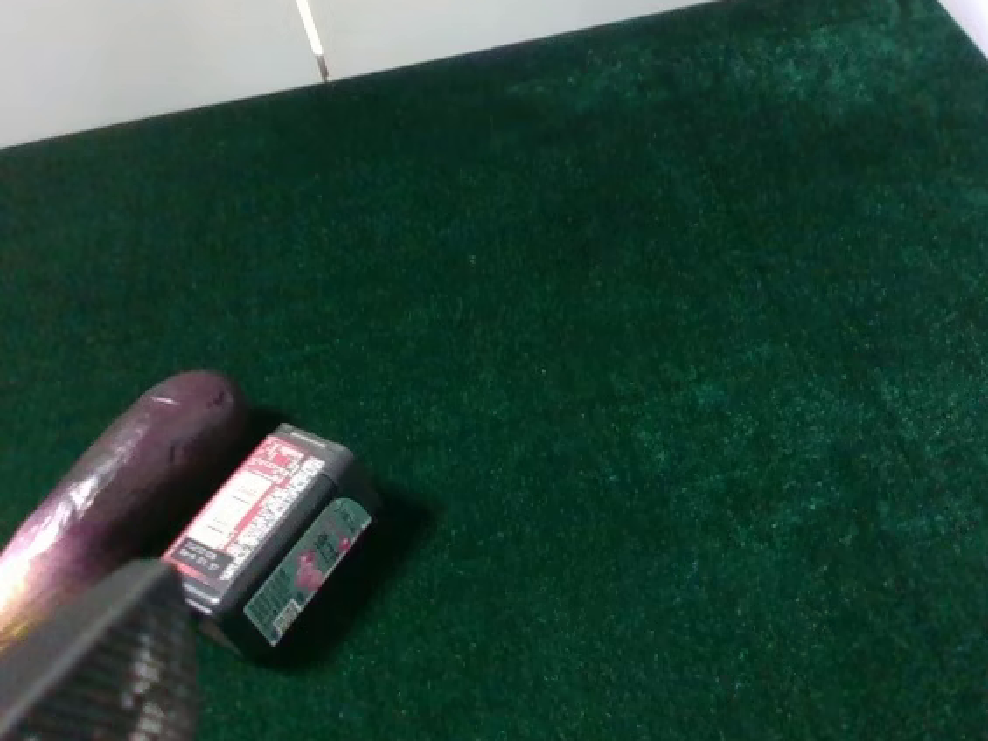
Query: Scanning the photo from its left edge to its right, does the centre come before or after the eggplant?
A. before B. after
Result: B
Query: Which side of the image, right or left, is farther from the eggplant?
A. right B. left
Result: A
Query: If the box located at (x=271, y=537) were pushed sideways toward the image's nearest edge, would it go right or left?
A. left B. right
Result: A
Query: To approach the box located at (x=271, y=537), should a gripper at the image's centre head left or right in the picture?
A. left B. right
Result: A
